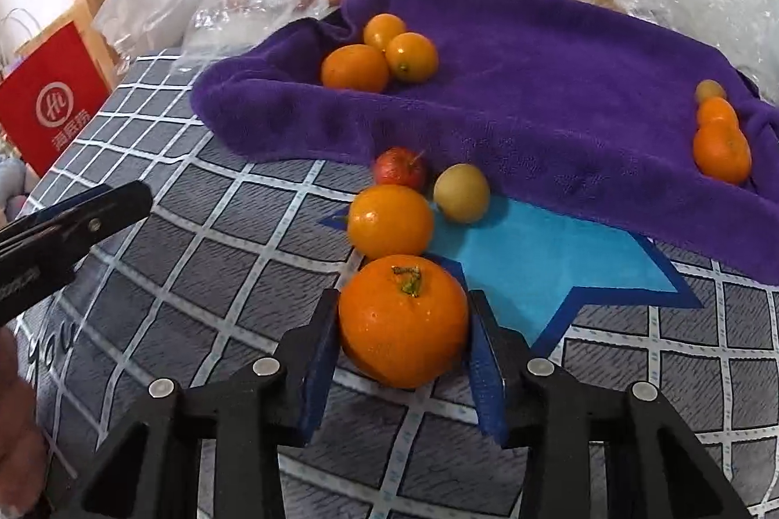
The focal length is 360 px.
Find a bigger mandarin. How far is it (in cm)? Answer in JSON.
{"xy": [404, 320], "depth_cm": 9.4}
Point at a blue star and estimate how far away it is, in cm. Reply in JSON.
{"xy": [539, 265], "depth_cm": 13.8}
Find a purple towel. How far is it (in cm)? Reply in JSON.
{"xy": [571, 105], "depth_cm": 19.6}
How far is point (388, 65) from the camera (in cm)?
20.2
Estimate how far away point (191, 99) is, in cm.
17.9
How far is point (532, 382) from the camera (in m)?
0.07
